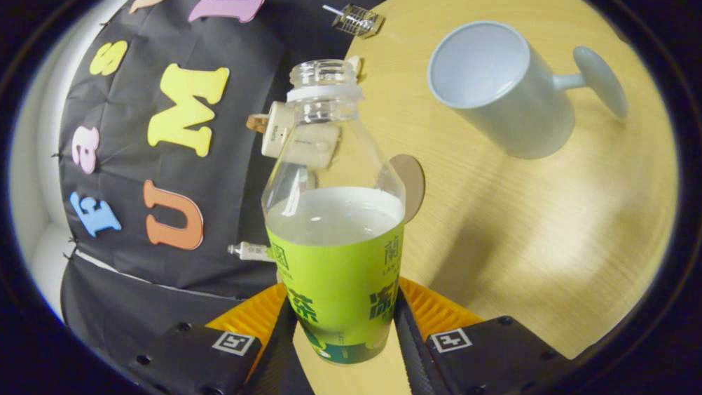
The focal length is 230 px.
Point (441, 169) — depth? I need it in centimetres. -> Close to 24.1 centimetres.
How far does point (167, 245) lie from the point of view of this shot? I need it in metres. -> Somewhere near 0.687 metres.
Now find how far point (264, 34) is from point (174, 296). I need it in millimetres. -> Somewhere around 1231 millimetres.
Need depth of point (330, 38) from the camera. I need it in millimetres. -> Roughly 561 millimetres.
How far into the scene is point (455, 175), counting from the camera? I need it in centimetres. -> Depth: 22.0 centimetres.
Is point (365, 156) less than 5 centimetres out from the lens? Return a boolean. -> false
